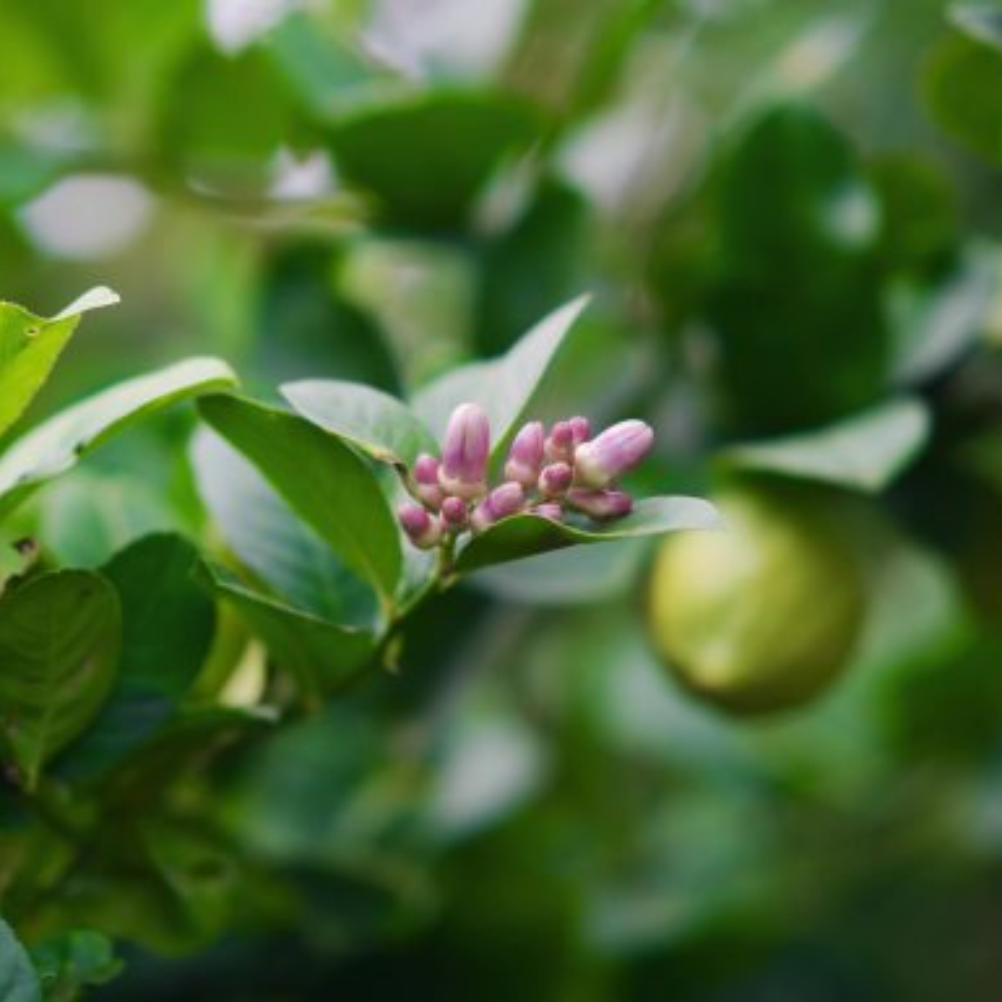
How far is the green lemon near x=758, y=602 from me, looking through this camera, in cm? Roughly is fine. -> ~57 centimetres
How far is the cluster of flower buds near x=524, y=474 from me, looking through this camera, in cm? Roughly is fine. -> ~45 centimetres
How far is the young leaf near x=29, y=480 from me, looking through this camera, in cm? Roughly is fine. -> ~45 centimetres
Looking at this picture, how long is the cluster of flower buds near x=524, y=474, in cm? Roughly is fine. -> ~5 centimetres
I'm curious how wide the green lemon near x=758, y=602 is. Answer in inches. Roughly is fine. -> ~2 inches
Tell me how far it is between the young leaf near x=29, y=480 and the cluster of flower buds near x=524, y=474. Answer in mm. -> ~87 millimetres
